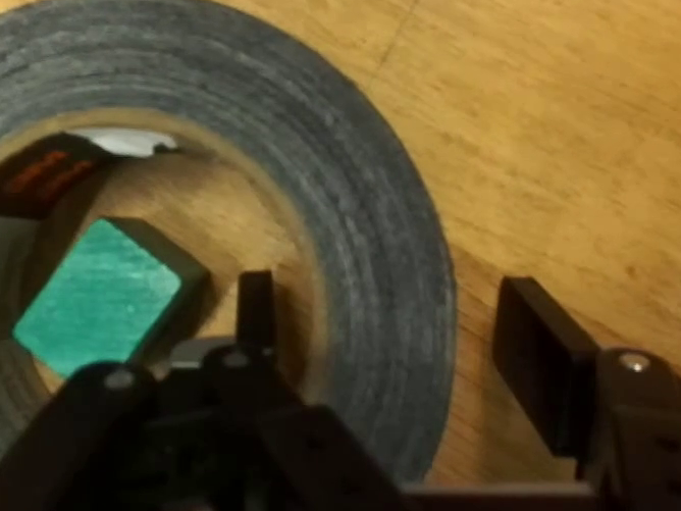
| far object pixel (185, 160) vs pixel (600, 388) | pixel (185, 160) |
